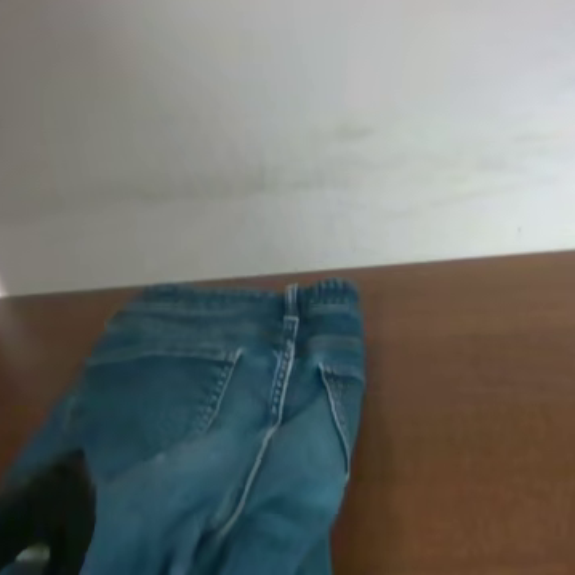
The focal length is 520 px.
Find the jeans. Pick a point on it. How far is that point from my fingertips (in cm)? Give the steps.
Where the fingertips would meet: pixel (344, 472), depth ~ 9.5 cm
Jeans: pixel (220, 417), depth ~ 38.7 cm
Forward = object depth - fingertip depth = 38.7 - 9.5 = 29.2 cm
Right of the fingertips ~ -9.5 cm
Down from the fingertips ~ 6.2 cm
Total distance = sqrt(forward**2 + right**2 + down**2) = sqrt(29.2**2 + (-9.5)**2 + 6.2**2) = 31.3 cm
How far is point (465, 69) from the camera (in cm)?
53.4
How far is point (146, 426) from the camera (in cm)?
38.2
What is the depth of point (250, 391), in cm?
40.8
